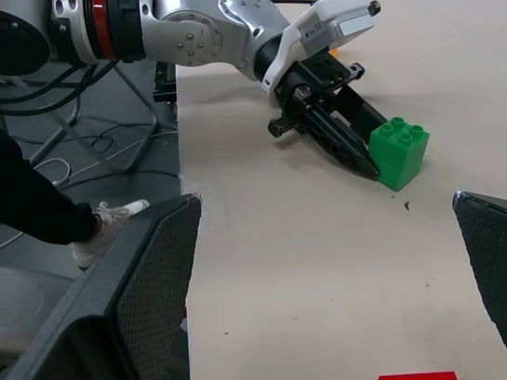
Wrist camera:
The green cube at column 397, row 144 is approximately 0.041 meters in width.
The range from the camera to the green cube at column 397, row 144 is 0.249 meters.
